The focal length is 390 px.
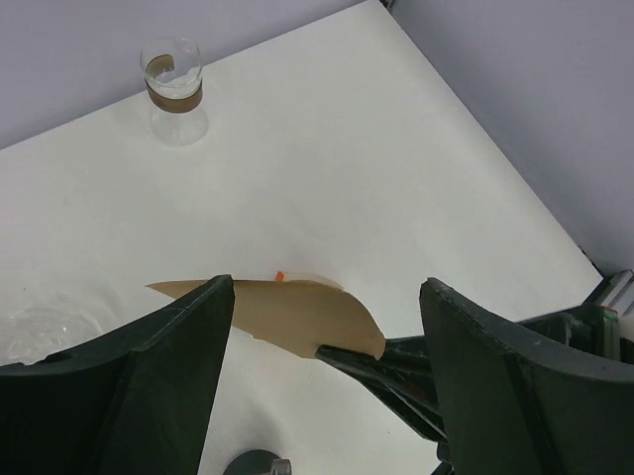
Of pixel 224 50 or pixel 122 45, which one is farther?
pixel 224 50

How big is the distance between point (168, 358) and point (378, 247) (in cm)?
54.1

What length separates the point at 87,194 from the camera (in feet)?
1.736

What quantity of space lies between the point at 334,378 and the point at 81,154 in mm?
476

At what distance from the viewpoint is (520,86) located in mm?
703

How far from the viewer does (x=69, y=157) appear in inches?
21.16

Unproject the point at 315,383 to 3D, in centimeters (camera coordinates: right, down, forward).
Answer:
(-0.9, 20.0, 53.1)

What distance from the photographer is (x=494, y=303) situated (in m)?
0.641

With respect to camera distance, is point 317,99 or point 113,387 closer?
point 113,387

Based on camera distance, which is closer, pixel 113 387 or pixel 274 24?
pixel 113 387

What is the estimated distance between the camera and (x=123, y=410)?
0.234 ft

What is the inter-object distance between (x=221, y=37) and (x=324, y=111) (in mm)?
202

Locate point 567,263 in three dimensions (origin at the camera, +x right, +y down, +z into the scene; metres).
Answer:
(0.451, 0.047, 0.705)

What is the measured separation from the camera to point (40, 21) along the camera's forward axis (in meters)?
0.421

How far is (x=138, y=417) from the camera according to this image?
0.077 metres

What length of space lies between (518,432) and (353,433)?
0.507 meters

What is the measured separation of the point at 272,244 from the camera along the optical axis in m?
0.575

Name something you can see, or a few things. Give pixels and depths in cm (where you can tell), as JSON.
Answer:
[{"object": "tan paper coffee filter", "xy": [287, 311]}, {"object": "brown collar", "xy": [178, 105], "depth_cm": 50.4}]
